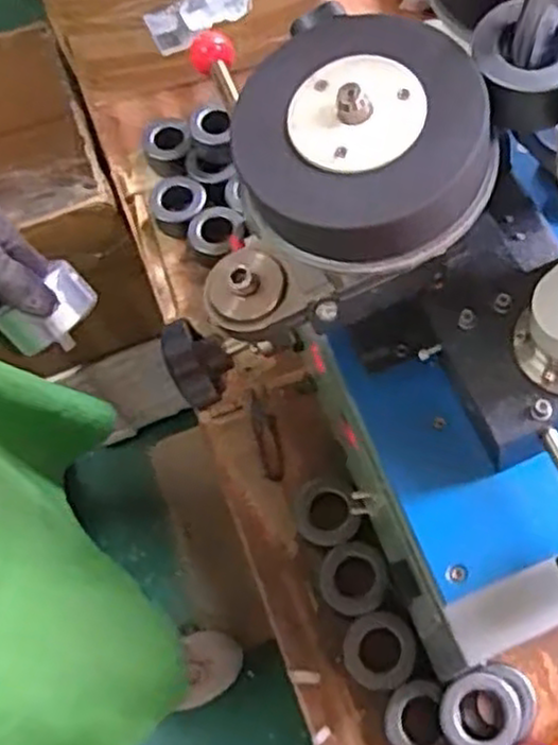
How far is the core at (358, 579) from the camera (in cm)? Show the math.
Edge pixels: (353, 540), (353, 618)
True size ≈ 6.9 cm
Size in the image = 618 - 540 = 78 px
Focal length ≈ 770 px
Distance from the camera = focal length · true size / size in the image = 770 · 6.9 / 78 = 68.1 cm
